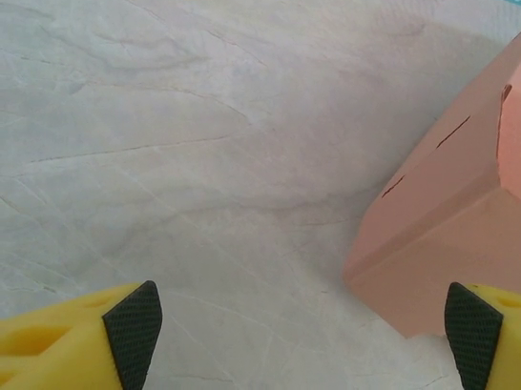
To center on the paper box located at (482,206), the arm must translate right.
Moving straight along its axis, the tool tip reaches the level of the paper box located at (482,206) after 3.3 centimetres.
